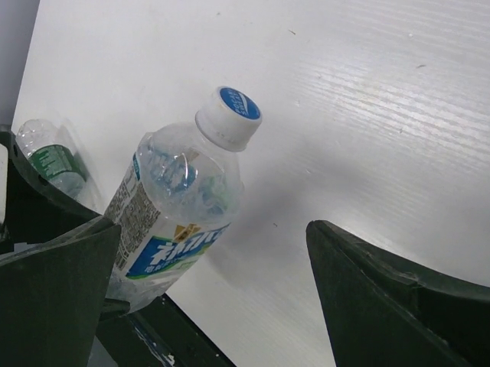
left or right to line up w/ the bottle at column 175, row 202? left
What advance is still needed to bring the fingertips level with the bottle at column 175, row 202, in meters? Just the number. 0.026
